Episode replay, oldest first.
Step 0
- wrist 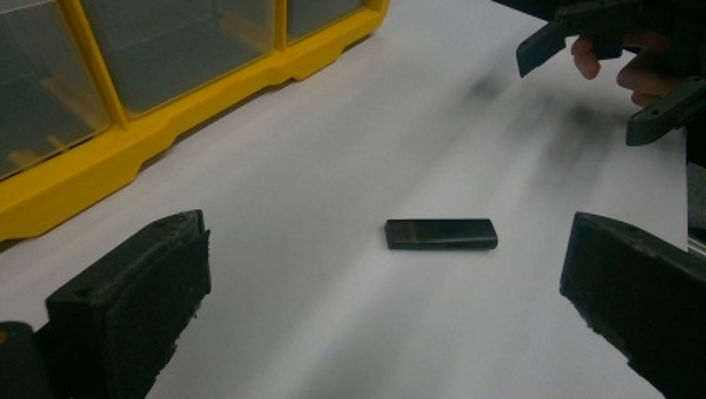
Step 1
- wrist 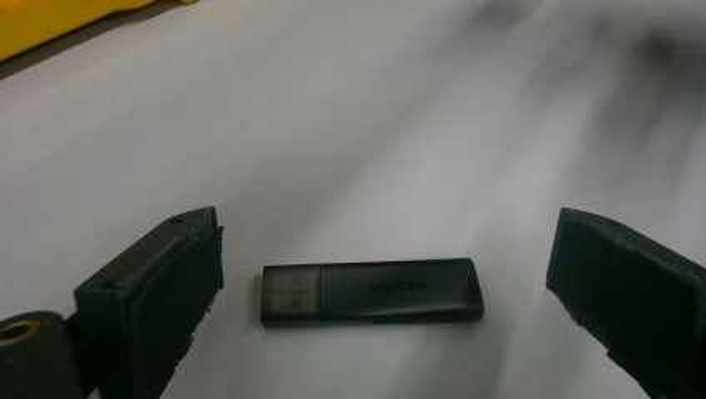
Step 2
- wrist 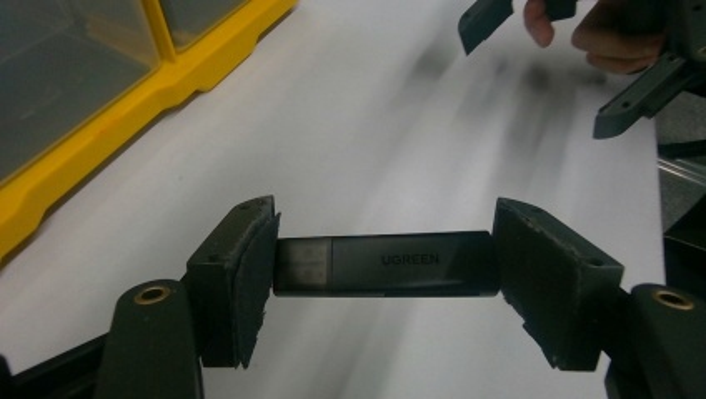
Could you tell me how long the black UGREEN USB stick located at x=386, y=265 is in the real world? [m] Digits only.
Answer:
0.053
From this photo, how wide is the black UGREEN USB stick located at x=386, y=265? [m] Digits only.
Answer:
0.014
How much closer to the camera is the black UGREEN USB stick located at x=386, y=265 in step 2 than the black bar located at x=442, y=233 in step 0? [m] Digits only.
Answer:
0.111
